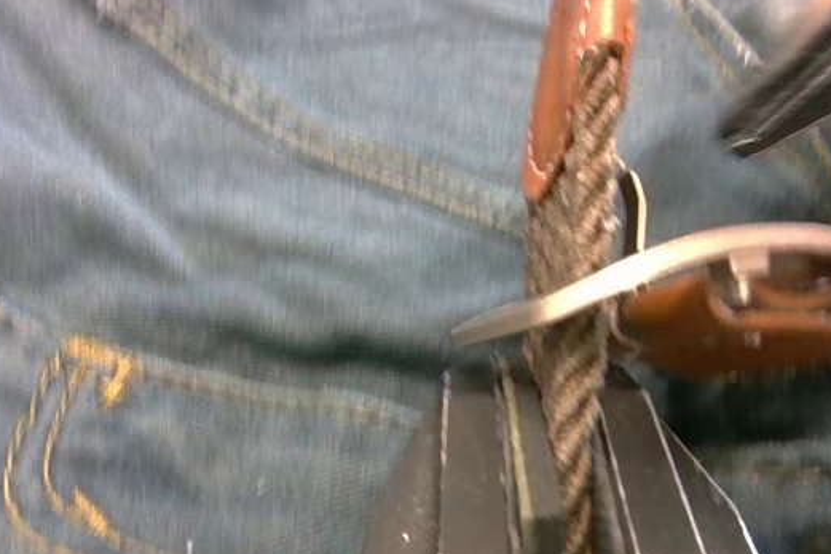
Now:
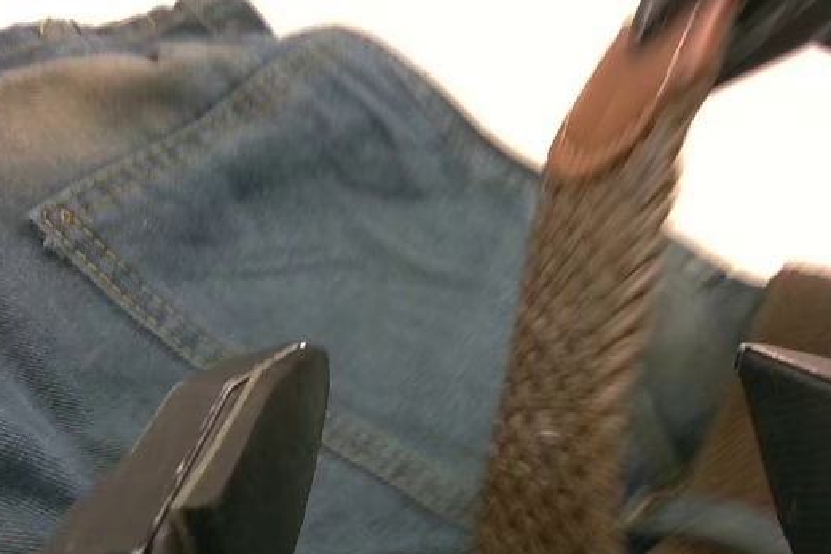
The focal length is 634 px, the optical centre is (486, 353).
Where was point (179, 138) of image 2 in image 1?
out of view
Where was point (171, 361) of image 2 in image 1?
[249, 132]
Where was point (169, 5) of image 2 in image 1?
out of view
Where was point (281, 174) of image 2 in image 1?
out of view
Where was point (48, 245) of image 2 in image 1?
[102, 6]
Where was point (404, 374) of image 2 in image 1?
[509, 129]
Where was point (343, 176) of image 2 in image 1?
out of view
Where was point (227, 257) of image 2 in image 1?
[296, 23]
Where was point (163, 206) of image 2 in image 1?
out of view
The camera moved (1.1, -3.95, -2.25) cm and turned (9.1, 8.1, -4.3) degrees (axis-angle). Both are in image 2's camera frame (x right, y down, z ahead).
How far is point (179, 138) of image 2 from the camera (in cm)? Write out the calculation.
Same point in image 1: out of view, so can't triangulate
Depth ≈ 21.2 cm
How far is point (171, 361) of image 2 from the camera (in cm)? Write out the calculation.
Same point in image 1: (249, 132)
Lens distortion: small
Without the rotation = (249, 132) rotated by (-9.1, -8.1, 4.3) degrees = (168, 209)
Shift in y = 209 - 361 = -152 px
Pixels from centre = 209 - 353 = -144 px
Depth = (focal length * move down - pixels from centre * move ahead) / shift = (634 * (-3.95) - (-144) * (-2.25)) / (-152) = (-2504.3 - 324) / (-152) = -2828.3 / (-152) = 18.6 cm
